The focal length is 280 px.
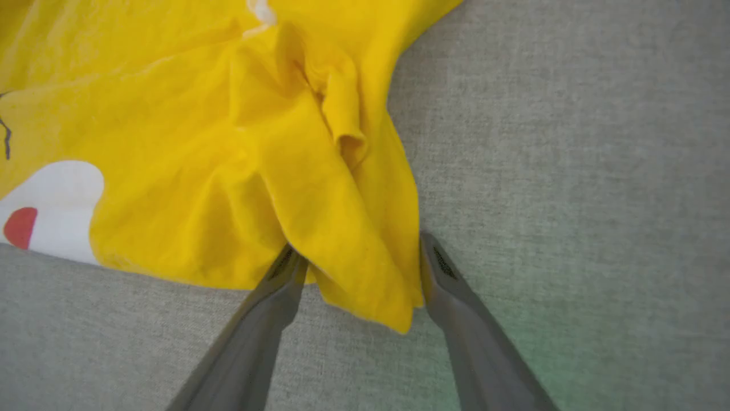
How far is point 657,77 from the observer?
9.0 cm

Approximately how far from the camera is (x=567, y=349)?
0.084 m

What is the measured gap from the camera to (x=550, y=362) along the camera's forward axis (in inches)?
3.35

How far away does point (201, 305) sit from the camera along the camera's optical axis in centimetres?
10.9

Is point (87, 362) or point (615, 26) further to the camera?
point (87, 362)

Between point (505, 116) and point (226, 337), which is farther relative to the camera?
point (505, 116)

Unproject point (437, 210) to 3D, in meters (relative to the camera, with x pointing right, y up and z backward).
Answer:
(0.025, -0.002, -0.096)

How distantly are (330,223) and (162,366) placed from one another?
99 millimetres

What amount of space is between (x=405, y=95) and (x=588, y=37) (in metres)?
0.067

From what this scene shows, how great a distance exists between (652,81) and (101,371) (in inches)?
9.56

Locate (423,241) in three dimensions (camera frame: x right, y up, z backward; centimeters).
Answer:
(2.0, -1.2, -9.2)

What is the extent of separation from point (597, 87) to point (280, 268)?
120 millimetres

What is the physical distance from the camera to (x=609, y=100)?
91 mm

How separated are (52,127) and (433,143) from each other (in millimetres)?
174

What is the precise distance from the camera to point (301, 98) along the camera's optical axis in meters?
0.090

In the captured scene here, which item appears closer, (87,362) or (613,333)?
(613,333)

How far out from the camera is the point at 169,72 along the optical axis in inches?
4.45

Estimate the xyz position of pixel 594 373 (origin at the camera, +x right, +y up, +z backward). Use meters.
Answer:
(0.070, -0.051, -0.082)

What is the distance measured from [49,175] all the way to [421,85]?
17.1cm

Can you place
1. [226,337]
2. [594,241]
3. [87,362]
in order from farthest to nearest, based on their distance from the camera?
[87,362] → [594,241] → [226,337]

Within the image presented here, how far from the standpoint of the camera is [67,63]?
137mm

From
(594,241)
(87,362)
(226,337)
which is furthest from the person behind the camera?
(87,362)

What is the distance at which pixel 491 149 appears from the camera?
95mm
